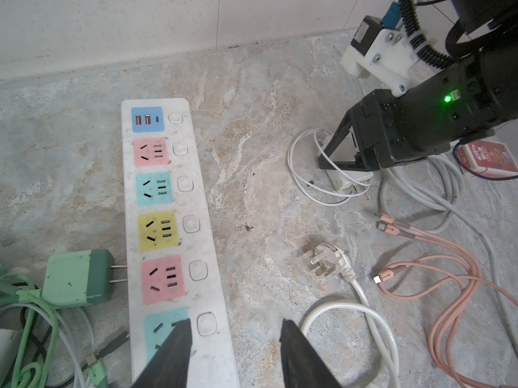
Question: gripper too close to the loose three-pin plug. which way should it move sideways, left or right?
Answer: Left

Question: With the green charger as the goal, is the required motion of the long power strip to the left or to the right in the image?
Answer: Left

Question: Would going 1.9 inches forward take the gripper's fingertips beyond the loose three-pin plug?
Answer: No

